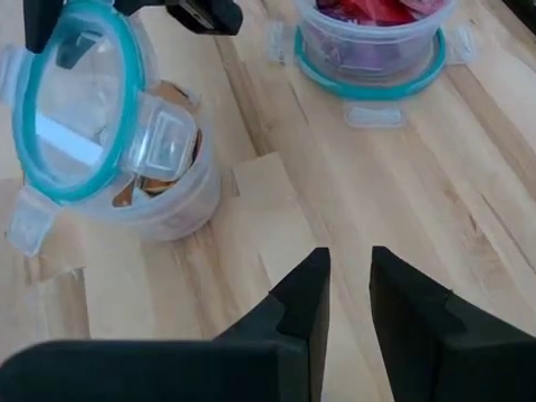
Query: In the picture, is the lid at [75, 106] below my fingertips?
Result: no
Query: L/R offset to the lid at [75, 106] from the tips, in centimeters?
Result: left: 13.6 cm
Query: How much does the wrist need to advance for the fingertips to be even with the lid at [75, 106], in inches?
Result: about 3.7 in
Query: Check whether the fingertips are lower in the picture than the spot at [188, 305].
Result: no
